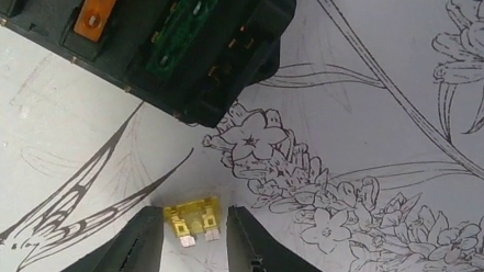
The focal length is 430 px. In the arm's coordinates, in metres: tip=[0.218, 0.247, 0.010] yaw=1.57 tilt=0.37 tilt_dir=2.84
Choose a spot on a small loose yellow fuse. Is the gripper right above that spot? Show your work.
Small loose yellow fuse: at (191, 224)
Spot straight below the gripper: (184, 214)
Gap right in the image ≈ 0.003 m
Gap up in the image ≈ -0.005 m
Image right, in the arm's axes = (cos(yaw), sin(yaw)) = (cos(1.57), sin(1.57)) = (0.001, 1.000)
Image up, in the arm's axes = (-sin(yaw), cos(yaw)) = (-1.000, 0.001)
Move = gap right * image right + gap up * image up = 0.003 * (0.001, 1.000) + (-0.005) * (-1.000, 0.001) = (0.005, 0.003) m
Goal = tip + move = (0.218, 0.247) + (0.005, 0.003) = (0.223, 0.250) m
Length of the move = sqrt(0.005^2 + 0.003^2) = 0.006 m
Lined up (within 0.02 m)? 0.006 < 0.02, so yes
